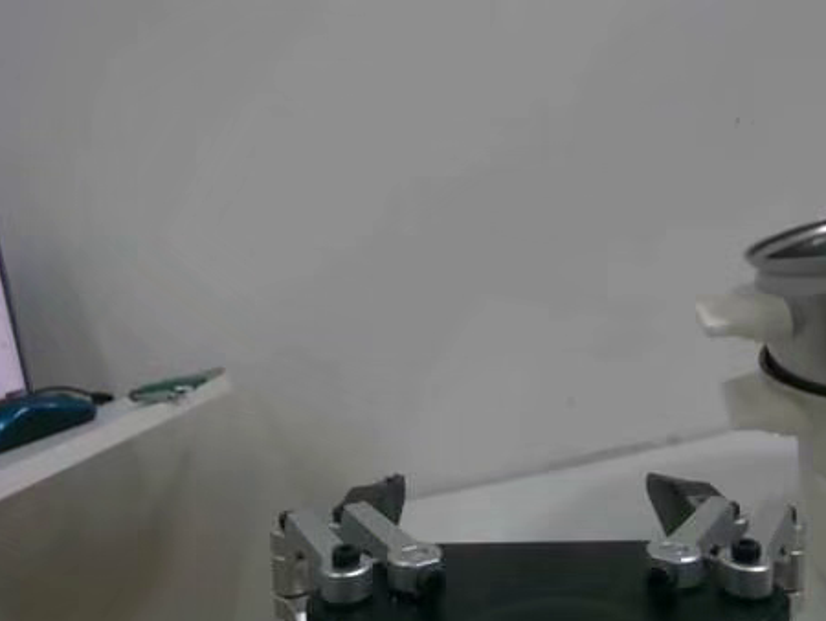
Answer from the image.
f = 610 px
Need to know how long the smooth cream plastic handle at pixel (744,313) is before moving on.
Answer:
0.052 meters
